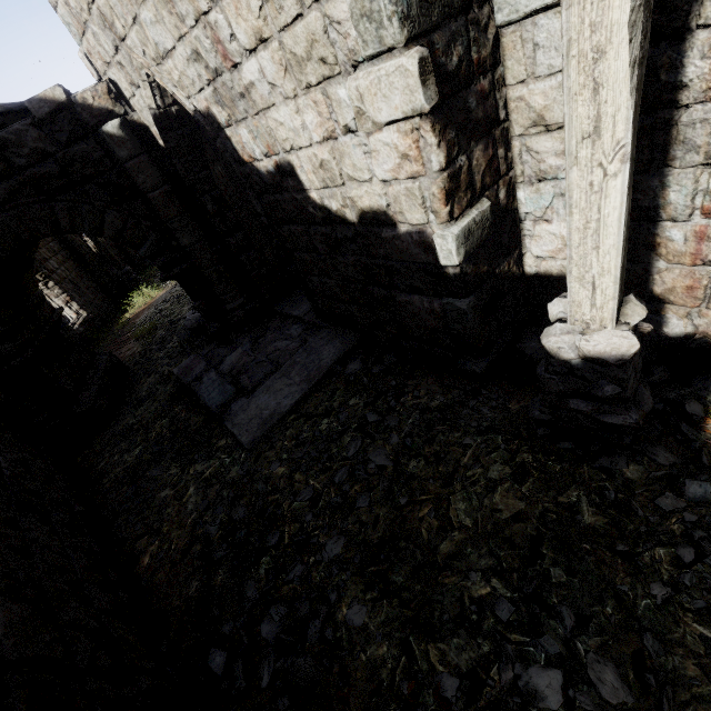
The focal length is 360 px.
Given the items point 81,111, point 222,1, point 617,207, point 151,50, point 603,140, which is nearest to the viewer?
point 603,140

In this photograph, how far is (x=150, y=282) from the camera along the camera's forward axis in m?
18.3

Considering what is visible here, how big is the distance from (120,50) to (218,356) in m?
4.65

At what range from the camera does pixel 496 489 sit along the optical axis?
10.0ft

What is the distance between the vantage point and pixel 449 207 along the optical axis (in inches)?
117

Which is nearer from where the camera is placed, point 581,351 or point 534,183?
point 581,351

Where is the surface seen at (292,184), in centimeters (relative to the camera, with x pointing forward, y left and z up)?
(413, 73, 198)

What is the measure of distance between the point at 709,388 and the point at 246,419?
5.24 metres

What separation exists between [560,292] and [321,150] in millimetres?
3001

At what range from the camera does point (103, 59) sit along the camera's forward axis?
517 centimetres

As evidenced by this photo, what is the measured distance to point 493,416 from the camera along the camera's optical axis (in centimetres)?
368

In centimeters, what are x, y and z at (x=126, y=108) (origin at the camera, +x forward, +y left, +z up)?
(551, 355, 383)

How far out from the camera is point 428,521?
3074 millimetres

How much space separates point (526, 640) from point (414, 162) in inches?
135

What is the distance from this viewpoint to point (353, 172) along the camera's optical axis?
3344 mm

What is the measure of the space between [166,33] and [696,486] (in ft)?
21.0

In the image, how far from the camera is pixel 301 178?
394 cm

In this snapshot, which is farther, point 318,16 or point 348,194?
point 348,194

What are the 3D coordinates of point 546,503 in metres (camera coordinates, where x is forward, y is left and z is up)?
(2.82, -1.51, -1.18)

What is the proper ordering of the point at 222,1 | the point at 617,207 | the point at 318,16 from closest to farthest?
1. the point at 617,207
2. the point at 318,16
3. the point at 222,1

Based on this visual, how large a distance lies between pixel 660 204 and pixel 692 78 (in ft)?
2.82

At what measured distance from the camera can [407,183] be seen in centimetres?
301

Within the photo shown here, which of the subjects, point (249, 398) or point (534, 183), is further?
point (249, 398)
